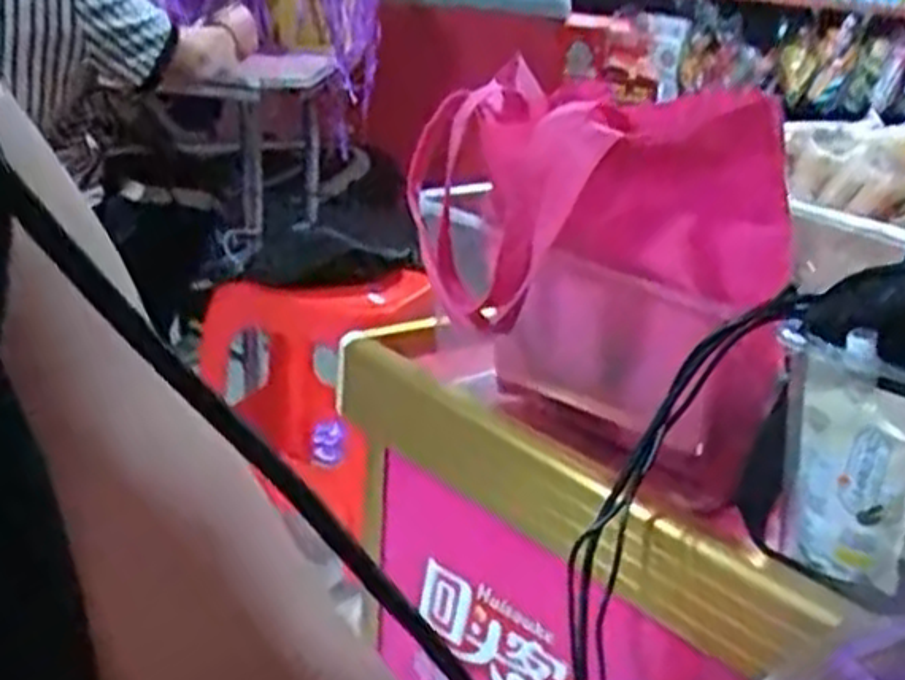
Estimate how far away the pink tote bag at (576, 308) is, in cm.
62.4
